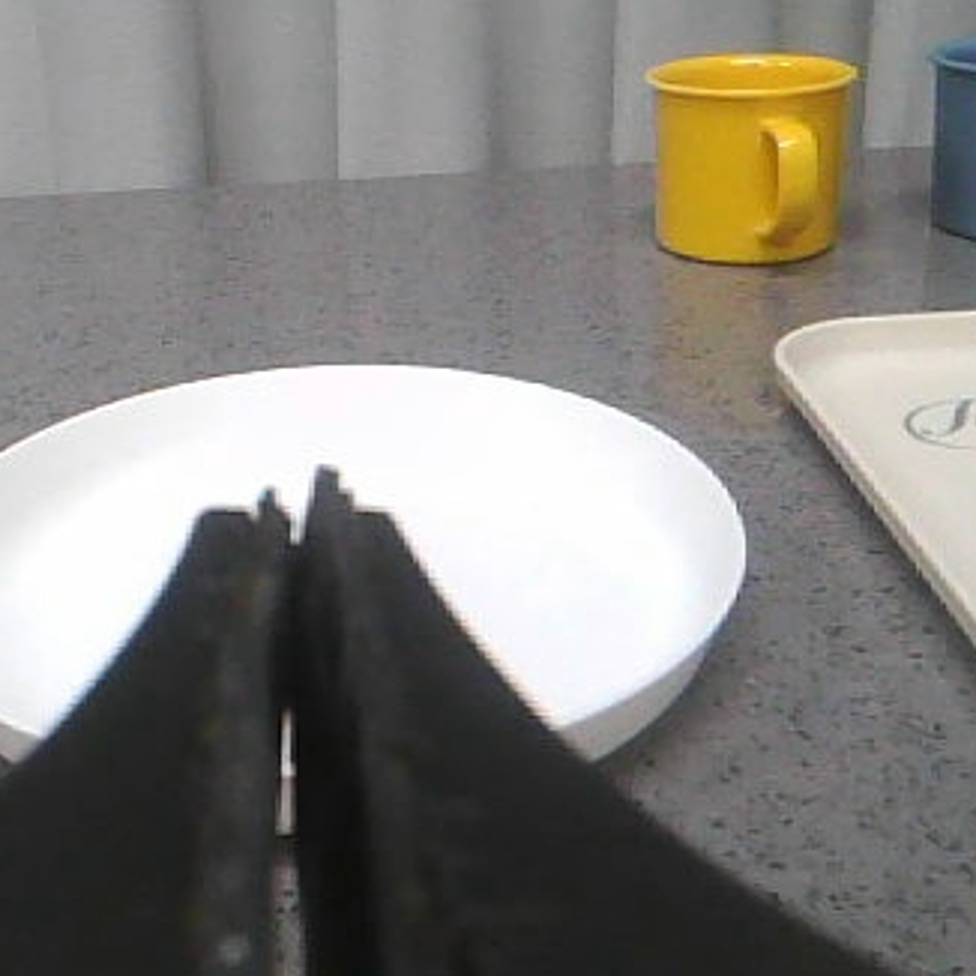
will need to grip the yellow mug near (749, 121), how wide is it
6.5 cm.
Along the viewing direction, how far away is the yellow mug near (749, 121)?
52.8 cm.
